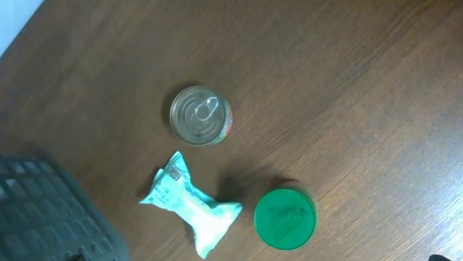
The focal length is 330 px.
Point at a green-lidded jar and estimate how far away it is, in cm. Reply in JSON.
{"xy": [285, 209], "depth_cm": 34.6}
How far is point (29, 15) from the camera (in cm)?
49.7
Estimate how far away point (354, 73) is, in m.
0.410
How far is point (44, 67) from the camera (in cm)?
49.6
